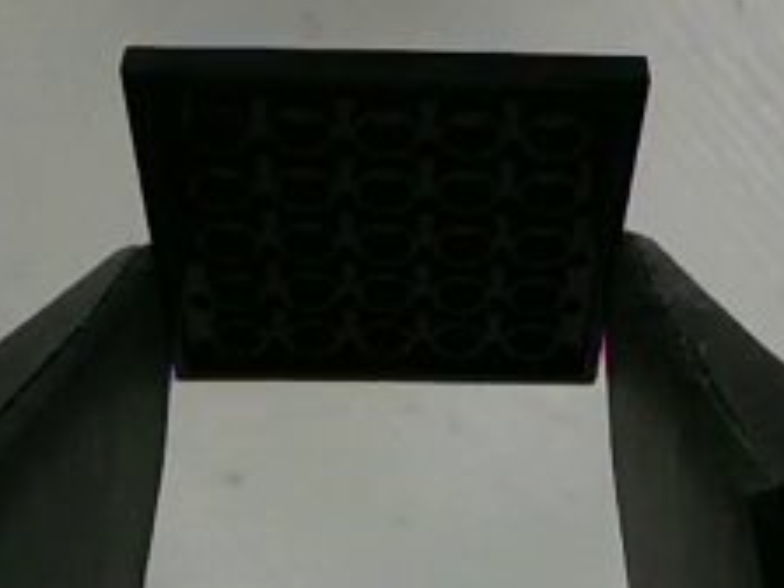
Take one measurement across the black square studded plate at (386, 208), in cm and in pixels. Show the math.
Physical size ≈ 4.8 cm
Edges: (146, 213), (622, 220)
Apparent size = √((622 − 146)² + (220 − 213)²) = 476 px
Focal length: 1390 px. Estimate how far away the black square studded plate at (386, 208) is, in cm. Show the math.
Distance from the camera = focal length × physical size / apparent size = 1390 × 4.8 / 476 = 14.0 cm
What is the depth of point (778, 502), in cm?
7.9
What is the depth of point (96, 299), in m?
0.124
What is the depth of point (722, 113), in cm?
33.1
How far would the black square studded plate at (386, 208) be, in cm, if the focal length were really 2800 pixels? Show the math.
Distance from the camera = focal length × physical size / apparent size = 2800 × 4.8 / 476 = 28.2 cm
